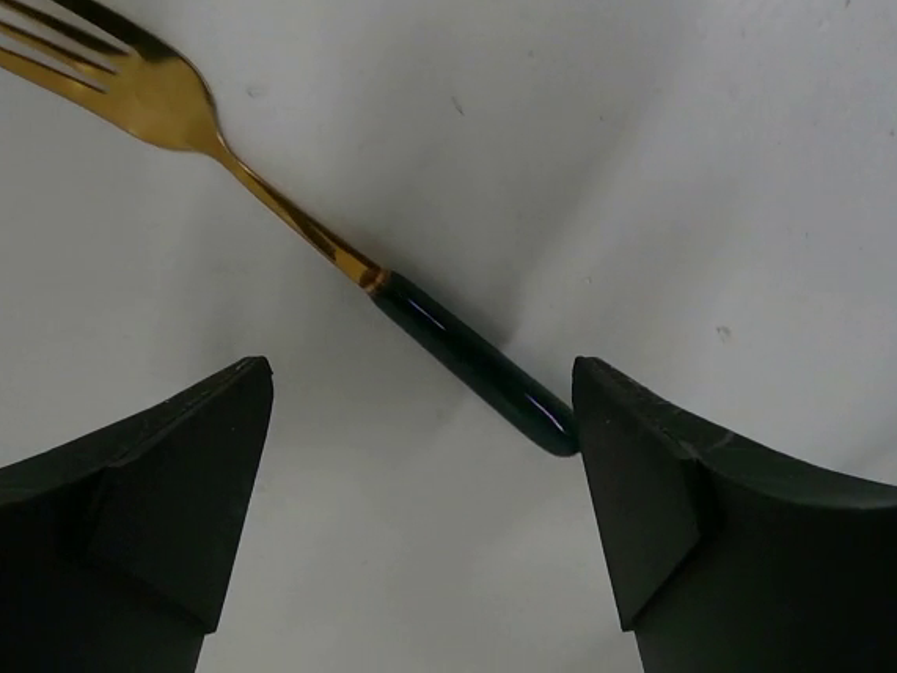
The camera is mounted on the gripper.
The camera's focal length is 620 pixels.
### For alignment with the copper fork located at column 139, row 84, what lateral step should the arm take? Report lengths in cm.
6.1 cm to the left.

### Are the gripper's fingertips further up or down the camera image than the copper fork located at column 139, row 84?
The gripper's fingertips are further down in the camera image.

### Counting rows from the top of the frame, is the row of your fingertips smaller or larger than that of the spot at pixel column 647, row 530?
The row number is smaller for the fingertips.

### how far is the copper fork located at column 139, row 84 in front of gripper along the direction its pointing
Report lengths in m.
0.041 m in the pointing direction.

